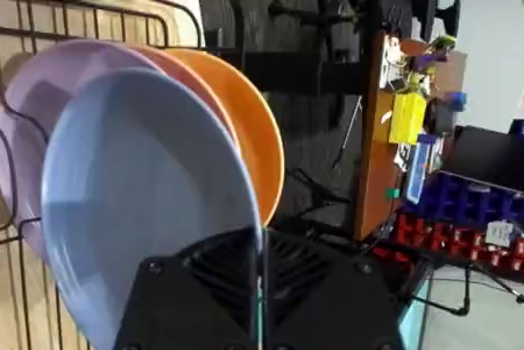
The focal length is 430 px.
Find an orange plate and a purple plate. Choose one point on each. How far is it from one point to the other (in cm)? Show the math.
Orange plate: pixel (249, 128), depth ≈ 33.9 cm
Purple plate: pixel (23, 128), depth ≈ 30.9 cm
Gap in the image plane ≈ 16.4 cm
Depth gap = 33.9 - 30.9 = 3.0 cm
Total distance = sqrt(gap in the image plane^2 + depth gap^2) = sqrt(16.4^2 + 3.0^2) = 16.7 cm
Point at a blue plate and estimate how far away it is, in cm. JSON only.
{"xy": [139, 200], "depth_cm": 23.8}
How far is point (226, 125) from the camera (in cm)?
27.7
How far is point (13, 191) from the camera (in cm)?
31.9
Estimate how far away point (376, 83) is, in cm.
138.4
